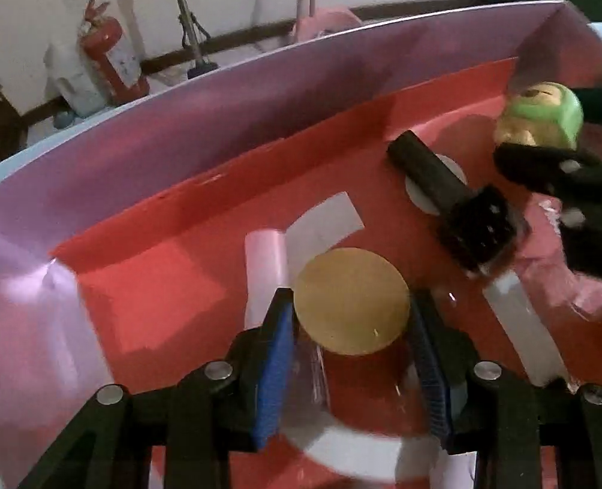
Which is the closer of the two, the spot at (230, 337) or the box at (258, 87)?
The box at (258, 87) is in front.
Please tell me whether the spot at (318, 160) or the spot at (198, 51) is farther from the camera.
The spot at (198, 51), I'd say.
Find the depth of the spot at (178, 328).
It's about 15.4 centimetres away.
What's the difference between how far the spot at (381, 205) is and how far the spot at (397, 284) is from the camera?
The spot at (381, 205) is farther by 5.2 centimetres.
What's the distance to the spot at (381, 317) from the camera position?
About 11.2 centimetres from the camera.
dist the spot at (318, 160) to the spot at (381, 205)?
Estimated: 3.6 centimetres.
